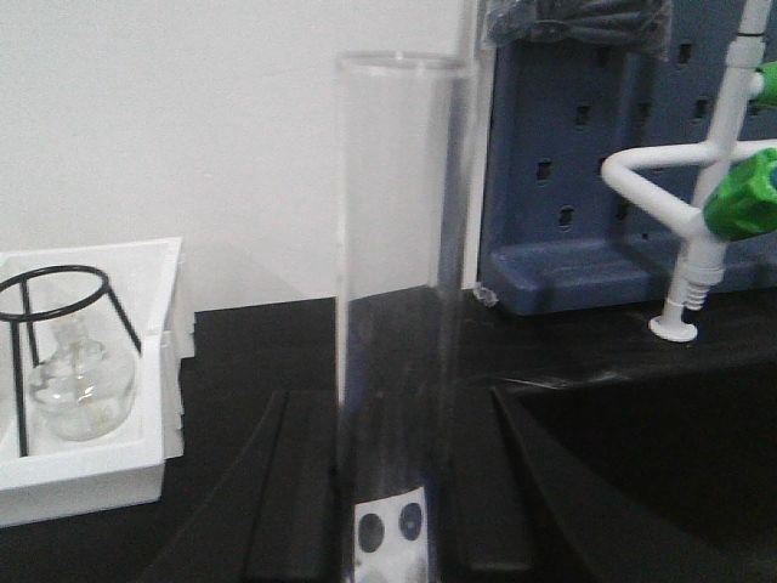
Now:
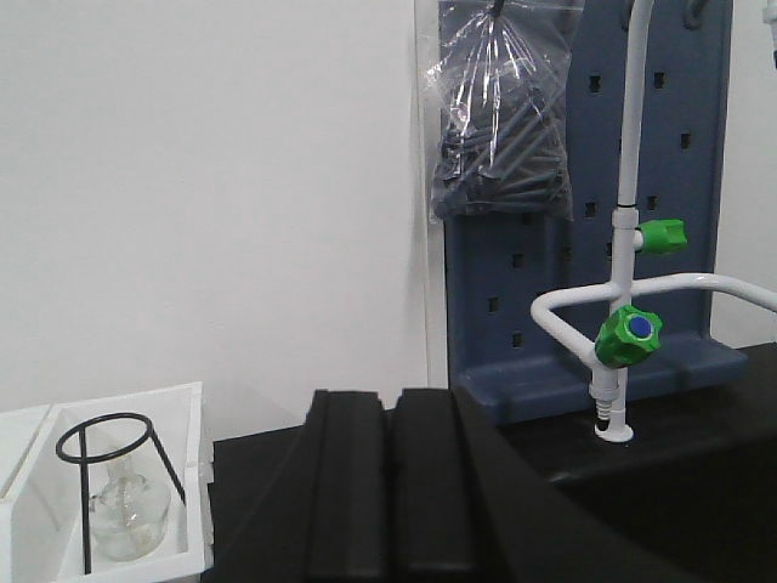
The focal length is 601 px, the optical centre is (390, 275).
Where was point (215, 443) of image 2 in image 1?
[198, 314]
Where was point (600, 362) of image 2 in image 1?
[708, 232]
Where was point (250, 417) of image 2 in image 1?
[243, 286]
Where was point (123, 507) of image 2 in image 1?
[75, 378]
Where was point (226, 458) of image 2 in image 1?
[211, 331]
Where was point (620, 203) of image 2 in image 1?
[743, 31]
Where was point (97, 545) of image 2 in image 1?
[45, 422]
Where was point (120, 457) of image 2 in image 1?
[67, 316]
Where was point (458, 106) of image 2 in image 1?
out of view
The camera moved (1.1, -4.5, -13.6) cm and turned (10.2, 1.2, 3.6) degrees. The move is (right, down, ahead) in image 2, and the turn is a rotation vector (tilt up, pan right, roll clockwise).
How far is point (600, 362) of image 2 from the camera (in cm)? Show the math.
Match in image 1: (708, 232)
Lens distortion: small
With the camera's turn undone = (708, 232) rotated by (-10.2, -1.2, -3.6) degrees = (692, 320)
Shift in x = 692 - 600 = 92 px
Pixels from centre = 692 - 390 = 302 px
Depth = (focal length × move right - pixels from centre × move ahead) / shift = (601 × 1.1 - 302 × (-13.6)) / 92 = (661.1 - (-4107.2)) / 92 = 4768.3 / 92 = 51.8 cm
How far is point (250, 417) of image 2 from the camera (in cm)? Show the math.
Match in image 1: (243, 286)
Lens distortion: small
With the camera's turn undone = (243, 286) rotated by (-10.2, -1.2, -3.6) degrees = (231, 405)
Shift in x = 231 - 250 = -19 px
Pixels from centre = 231 - 390 = -159 px
Depth = (focal length × move right - pixels from centre × move ahead) / shift = (601 × 1.1 - (-159) × (-13.6)) / (-19) = (661.1 - 2162.4) / (-19) = -1501.3 / (-19) = 79.0 cm
